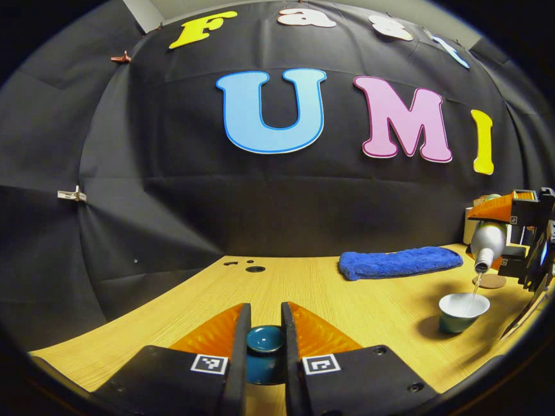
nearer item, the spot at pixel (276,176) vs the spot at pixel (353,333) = the spot at pixel (353,333)
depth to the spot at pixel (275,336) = 0.100 m
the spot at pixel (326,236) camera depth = 0.631 m
